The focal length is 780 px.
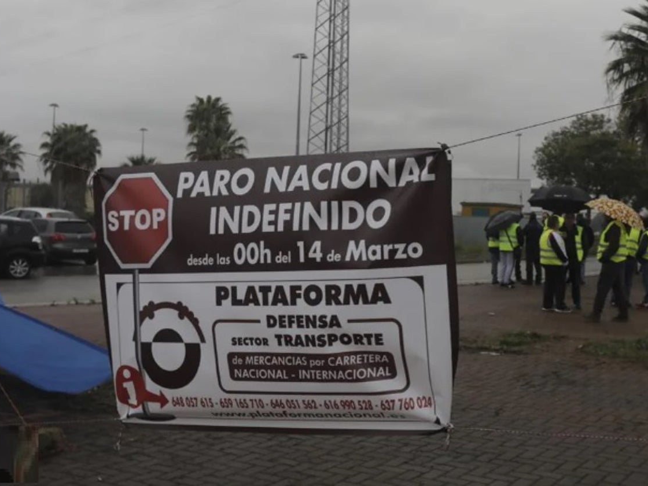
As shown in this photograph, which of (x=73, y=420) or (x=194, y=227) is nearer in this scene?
(x=194, y=227)

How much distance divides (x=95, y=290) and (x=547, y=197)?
9.24 metres

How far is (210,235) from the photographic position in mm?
3838

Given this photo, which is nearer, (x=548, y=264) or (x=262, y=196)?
(x=262, y=196)

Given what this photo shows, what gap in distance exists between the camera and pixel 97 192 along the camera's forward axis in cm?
407

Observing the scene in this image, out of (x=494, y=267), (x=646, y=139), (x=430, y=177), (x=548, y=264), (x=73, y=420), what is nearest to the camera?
(x=430, y=177)

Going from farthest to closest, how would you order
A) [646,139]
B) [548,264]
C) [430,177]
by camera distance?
[646,139], [548,264], [430,177]

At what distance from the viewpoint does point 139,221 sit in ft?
13.0

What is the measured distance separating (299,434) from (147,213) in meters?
1.35

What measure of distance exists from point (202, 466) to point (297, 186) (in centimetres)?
220

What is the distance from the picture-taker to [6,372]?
6959mm

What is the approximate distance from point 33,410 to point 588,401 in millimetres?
4562

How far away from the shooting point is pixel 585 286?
59.0 feet

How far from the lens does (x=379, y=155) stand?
11.8 feet

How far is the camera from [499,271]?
1880 centimetres

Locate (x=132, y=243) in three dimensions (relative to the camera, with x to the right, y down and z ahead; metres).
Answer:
(-0.97, 0.00, 3.98)

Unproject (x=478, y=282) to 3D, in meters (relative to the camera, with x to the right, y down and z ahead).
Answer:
(3.68, 0.93, 18.61)

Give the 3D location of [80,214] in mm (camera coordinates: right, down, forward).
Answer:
(-14576, -1712, 46859)

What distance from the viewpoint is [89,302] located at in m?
13.6

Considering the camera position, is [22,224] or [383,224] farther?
[22,224]

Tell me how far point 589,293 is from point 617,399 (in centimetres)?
983

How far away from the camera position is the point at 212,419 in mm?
3940

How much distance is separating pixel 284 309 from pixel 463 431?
2.57 meters
